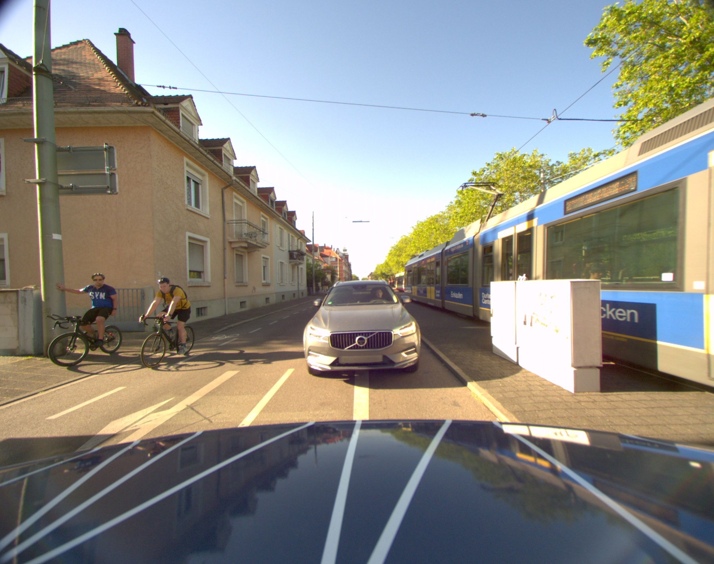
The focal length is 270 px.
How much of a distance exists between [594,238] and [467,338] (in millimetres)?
3980

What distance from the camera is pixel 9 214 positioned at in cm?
935

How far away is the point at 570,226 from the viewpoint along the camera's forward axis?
14.5 ft

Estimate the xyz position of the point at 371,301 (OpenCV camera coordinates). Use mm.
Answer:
(381, 546, 7323)

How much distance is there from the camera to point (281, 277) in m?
24.5

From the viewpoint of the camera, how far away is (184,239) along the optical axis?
36.1 ft

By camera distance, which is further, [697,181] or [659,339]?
[659,339]

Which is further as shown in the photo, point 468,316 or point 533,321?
point 468,316

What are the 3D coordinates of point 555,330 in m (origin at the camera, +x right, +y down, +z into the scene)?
(2.58, 0.64, 3.41)

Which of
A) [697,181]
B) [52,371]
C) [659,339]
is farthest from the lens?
[52,371]

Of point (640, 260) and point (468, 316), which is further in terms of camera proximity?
point (468, 316)

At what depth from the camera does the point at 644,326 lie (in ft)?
10.8

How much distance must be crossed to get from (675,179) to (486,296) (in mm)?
4807

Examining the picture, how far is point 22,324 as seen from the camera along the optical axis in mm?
5802

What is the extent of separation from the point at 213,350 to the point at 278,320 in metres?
5.96

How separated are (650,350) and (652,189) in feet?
6.43

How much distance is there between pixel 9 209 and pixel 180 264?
542 cm

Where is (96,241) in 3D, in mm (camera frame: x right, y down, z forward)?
(-9064, -1383, 9324)

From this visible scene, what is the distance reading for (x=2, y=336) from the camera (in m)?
5.84

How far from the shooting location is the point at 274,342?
8.04 metres

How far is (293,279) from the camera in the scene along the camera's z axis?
95.4 feet

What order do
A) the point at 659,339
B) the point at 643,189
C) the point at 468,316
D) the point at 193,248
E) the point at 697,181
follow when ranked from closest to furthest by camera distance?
the point at 697,181
the point at 659,339
the point at 643,189
the point at 468,316
the point at 193,248

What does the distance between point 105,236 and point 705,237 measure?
1399cm
